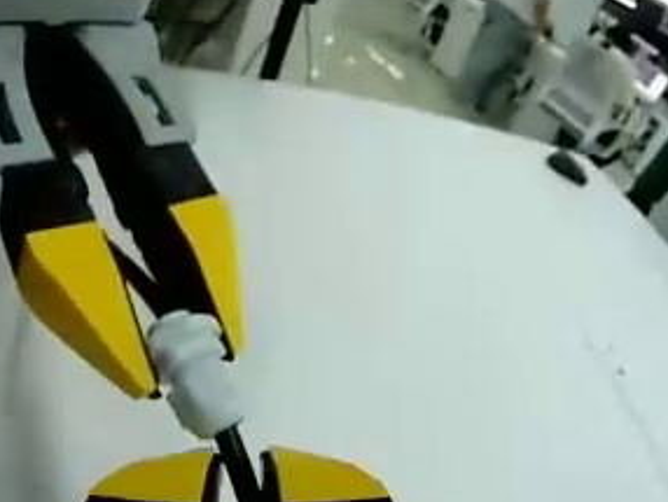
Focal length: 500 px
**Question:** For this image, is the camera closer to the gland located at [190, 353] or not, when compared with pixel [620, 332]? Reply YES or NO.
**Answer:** YES

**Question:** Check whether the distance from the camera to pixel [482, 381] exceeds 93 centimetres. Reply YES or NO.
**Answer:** NO

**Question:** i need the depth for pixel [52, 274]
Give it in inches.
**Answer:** 4.2 inches

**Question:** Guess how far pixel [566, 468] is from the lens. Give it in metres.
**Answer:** 0.336 metres

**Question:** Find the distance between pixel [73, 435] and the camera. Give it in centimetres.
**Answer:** 21.2 centimetres

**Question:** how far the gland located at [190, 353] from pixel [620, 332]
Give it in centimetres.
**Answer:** 57.5 centimetres

